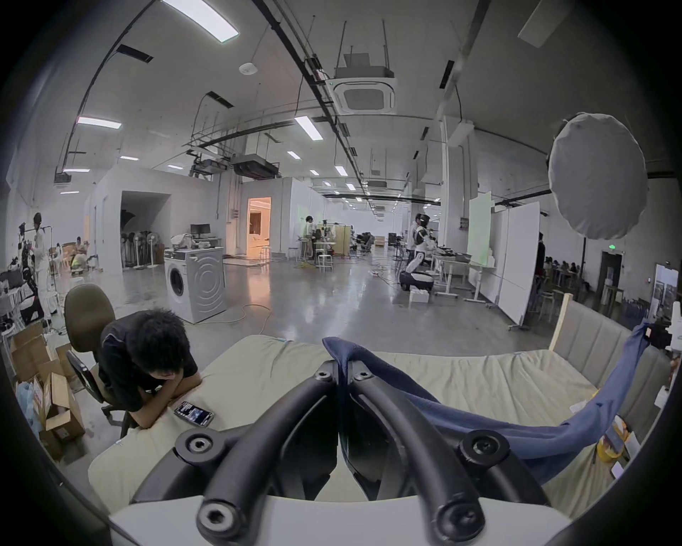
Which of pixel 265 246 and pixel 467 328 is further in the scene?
pixel 265 246

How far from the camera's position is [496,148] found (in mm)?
4755

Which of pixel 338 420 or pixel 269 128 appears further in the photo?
pixel 269 128

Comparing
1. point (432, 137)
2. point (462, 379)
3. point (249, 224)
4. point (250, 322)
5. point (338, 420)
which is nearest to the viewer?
point (338, 420)

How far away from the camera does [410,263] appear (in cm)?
392.4

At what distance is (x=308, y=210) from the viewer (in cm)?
751.2

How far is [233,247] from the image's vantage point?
6787mm

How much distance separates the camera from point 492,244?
10.722 ft

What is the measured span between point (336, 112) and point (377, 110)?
156.9 centimetres

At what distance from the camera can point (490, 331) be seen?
84.36 inches

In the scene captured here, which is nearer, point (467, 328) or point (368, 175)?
point (467, 328)

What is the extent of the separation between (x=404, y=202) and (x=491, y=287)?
4.725m

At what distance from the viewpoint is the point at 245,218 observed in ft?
22.465

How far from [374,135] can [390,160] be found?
1273mm

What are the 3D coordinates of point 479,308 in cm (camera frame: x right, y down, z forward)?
(247.5, 61.0, 304.8)

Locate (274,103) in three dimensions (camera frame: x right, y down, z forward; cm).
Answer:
(-177.6, -450.2, 391.1)

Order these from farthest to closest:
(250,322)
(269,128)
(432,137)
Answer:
1. (432,137)
2. (269,128)
3. (250,322)

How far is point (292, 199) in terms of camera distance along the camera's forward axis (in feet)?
21.798

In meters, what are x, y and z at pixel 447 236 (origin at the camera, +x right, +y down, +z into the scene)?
(3.082, -1.092, 5.287)

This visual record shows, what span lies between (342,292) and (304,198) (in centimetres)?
485.7

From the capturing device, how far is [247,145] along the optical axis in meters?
5.756

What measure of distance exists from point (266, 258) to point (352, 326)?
5.145 metres

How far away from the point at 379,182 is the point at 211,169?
20.482 ft
